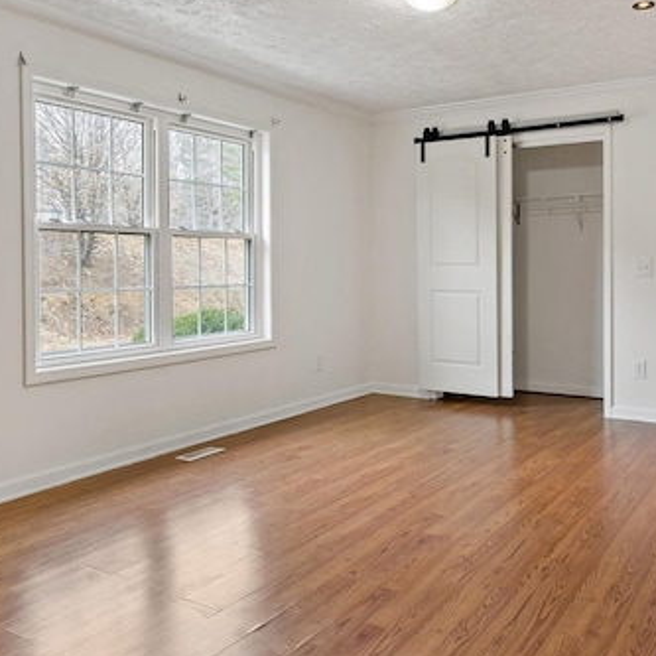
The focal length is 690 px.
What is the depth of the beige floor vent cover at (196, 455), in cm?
427.0
